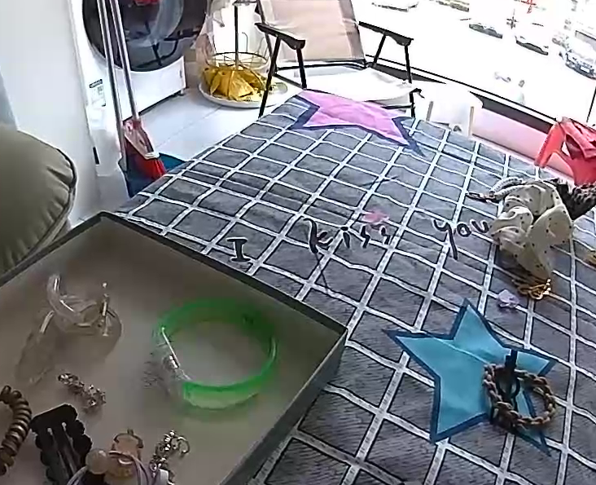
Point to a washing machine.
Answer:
(131,10)

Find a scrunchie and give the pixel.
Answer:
(538, 226)

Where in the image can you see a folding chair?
[326,34]

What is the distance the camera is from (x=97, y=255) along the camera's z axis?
0.353 metres

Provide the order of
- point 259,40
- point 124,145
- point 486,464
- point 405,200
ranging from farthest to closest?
point 259,40 > point 124,145 > point 405,200 > point 486,464

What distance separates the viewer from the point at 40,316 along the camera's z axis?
1.003 feet

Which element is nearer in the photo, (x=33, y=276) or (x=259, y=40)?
(x=33, y=276)

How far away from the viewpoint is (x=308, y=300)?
1.171 feet

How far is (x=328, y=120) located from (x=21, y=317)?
0.447 meters

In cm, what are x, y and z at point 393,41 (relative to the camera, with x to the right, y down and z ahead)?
(39.8, -77.1, 180.5)

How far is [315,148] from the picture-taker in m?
0.553

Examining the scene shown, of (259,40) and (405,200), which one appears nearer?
(405,200)

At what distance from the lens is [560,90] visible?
1918 mm

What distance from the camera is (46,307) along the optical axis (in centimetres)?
31.3

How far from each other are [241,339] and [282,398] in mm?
50

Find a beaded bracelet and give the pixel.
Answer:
[519, 397]

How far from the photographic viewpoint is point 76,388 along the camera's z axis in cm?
26.5

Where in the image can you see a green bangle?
(221, 356)

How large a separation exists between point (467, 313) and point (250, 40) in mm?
1997

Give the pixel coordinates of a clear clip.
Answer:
[74, 319]

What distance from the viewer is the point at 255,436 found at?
25.8 centimetres

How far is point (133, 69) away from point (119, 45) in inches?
22.73

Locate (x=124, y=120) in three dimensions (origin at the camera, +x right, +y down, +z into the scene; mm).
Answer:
(-468, -361, 1339)
